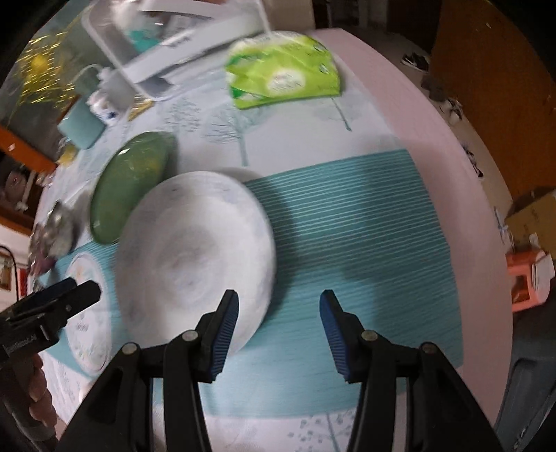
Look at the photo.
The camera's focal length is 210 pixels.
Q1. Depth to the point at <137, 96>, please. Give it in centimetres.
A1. 33.5 cm.

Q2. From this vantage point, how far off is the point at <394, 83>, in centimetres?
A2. The depth is 21.3 cm.

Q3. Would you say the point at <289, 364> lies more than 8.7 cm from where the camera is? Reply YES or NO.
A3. YES

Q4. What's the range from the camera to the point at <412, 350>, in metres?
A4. I'd say 0.063 m.

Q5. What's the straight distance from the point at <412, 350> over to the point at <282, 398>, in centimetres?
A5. The distance is about 13.8 cm.

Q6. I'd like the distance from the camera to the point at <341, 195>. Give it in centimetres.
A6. About 18.6 cm.

